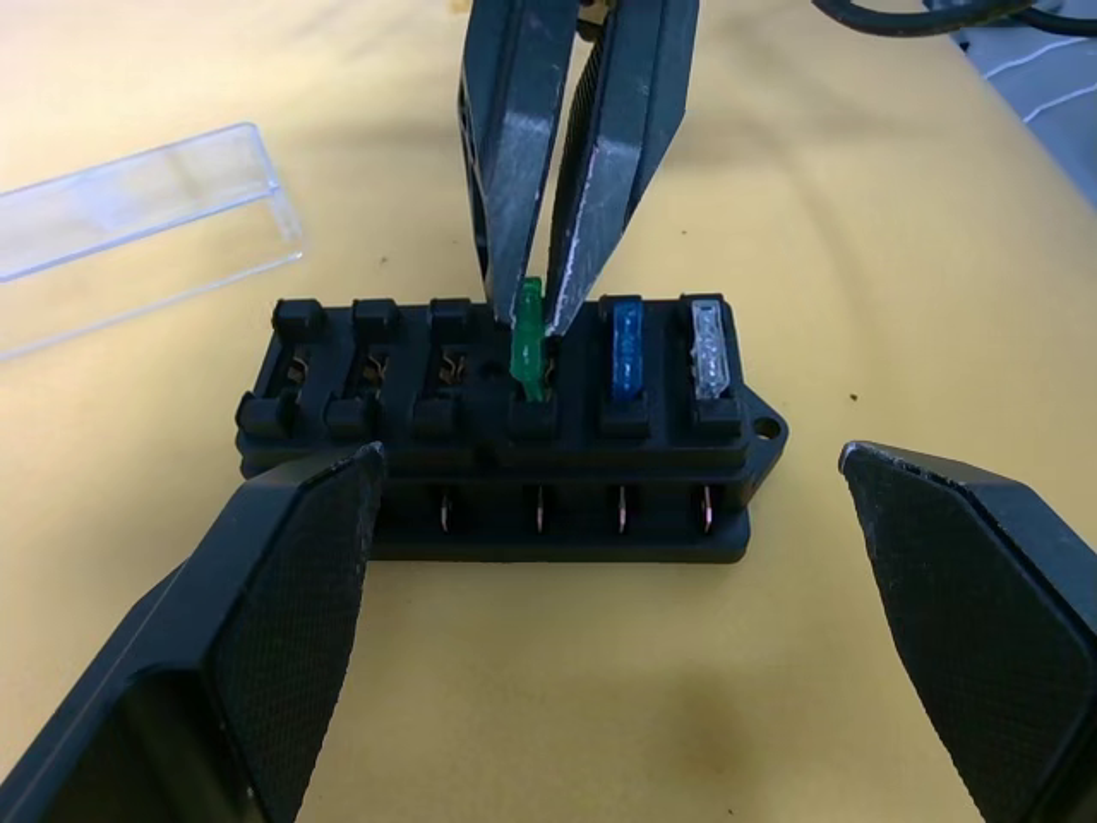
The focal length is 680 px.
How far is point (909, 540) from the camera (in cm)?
8.5
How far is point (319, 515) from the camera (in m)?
0.076
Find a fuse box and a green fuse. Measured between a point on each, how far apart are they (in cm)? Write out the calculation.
Fuse box: pixel (516, 438), depth ≈ 11.6 cm
Green fuse: pixel (530, 335), depth ≈ 11.8 cm
Offset across the image ≈ 1.8 cm
Depth offset = 11.8 - 11.6 = 0.2 cm
Distance = √(offset across the image² + depth offset²) = √(1.8² + 0.2²) = 1.8 cm
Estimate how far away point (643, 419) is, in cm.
11.4
